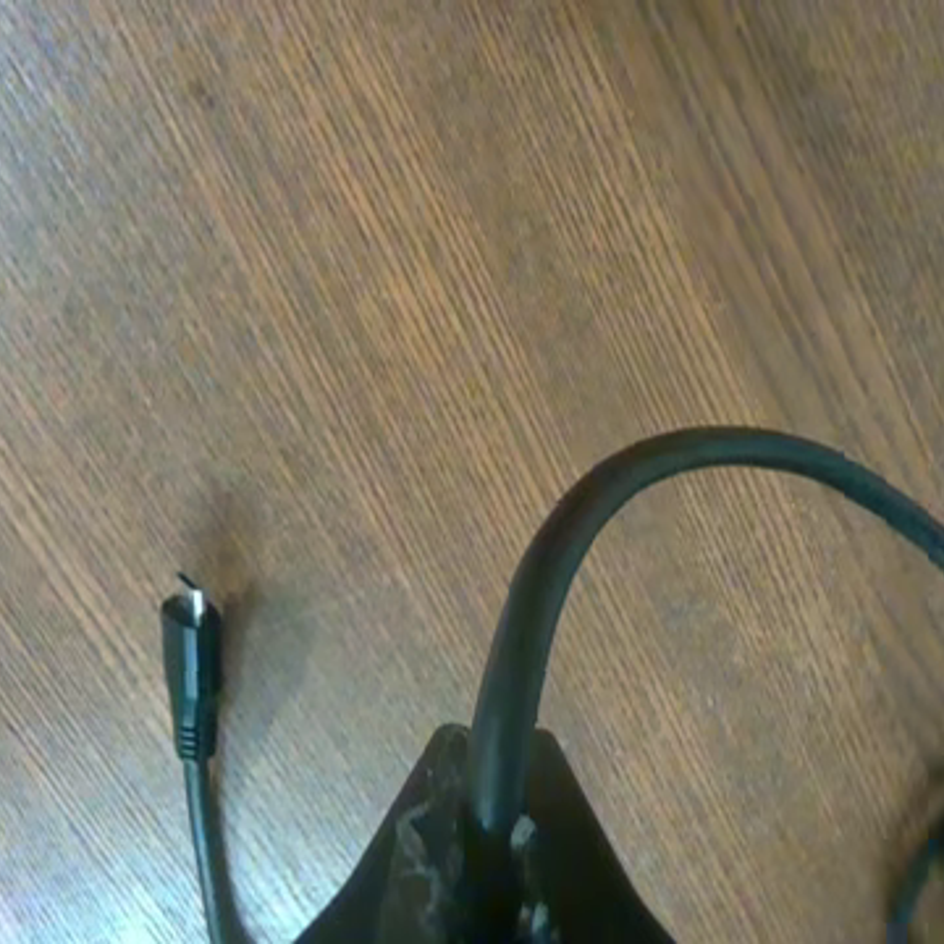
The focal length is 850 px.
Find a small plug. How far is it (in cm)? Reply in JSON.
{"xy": [190, 620], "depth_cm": 20.0}
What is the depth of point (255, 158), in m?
0.19
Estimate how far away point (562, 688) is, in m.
0.22
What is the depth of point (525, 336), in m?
0.20
